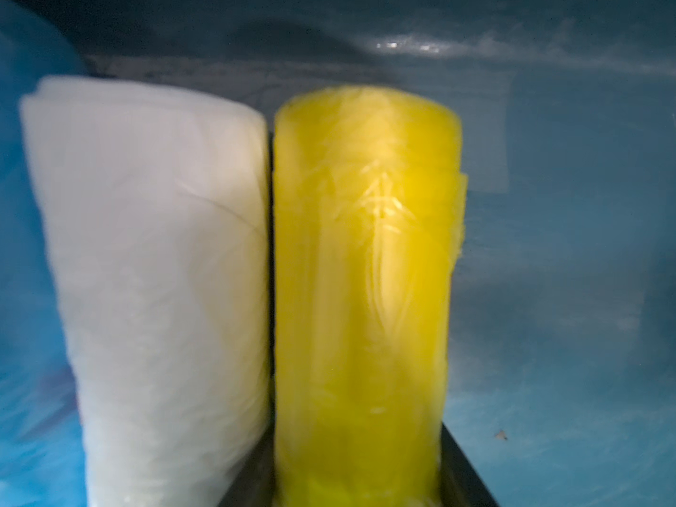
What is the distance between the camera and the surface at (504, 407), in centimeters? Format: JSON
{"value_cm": 12.2}
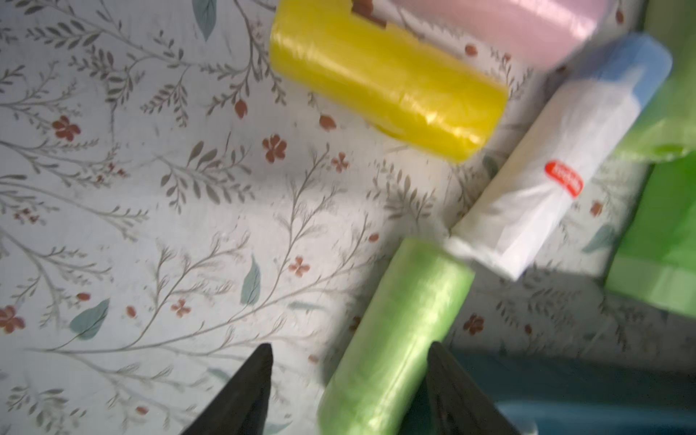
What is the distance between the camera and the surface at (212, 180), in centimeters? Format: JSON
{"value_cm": 16.3}
